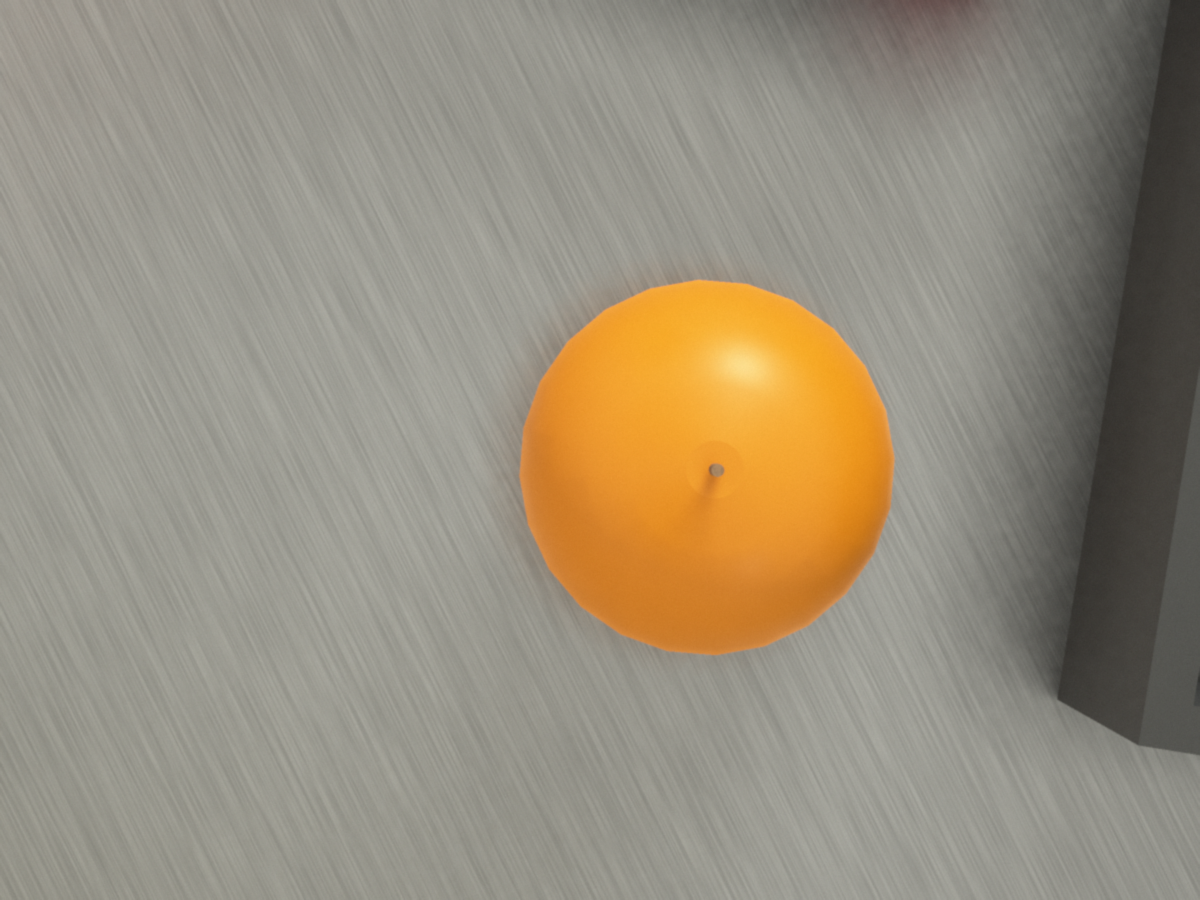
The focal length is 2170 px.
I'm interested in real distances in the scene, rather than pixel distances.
| distance from the point at (828, 210) to the point at (417, 68) | 100 mm |
| the point at (727, 331) camera depth | 434 mm |
| the point at (828, 210)/the point at (726, 538) closer to camera | The point at (726, 538) |
| distance camera to the point at (1096, 466) | 496 mm |
| the point at (417, 68) camera range | 497 mm |
| camera-to-point at (326, 141) distance | 497 mm |
| camera-to-point at (704, 271) distance | 497 mm |
